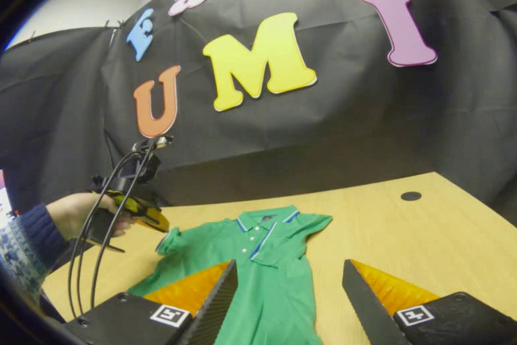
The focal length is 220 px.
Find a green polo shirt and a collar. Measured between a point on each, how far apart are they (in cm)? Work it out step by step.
Green polo shirt: at (275, 327), depth: about 20.4 cm
Collar: at (284, 215), depth: about 52.3 cm
Difference in the image plane: about 10.1 cm
Depth difference = 52.3 - 20.4 = 31.9 cm
Straight-line distance = sqrt(difference in the image plane^2 + depth difference^2) = sqrt(10.1^2 + 31.9^2) = 33.5 cm
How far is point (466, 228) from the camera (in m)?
0.276
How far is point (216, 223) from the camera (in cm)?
55.4
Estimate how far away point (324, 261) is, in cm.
32.8
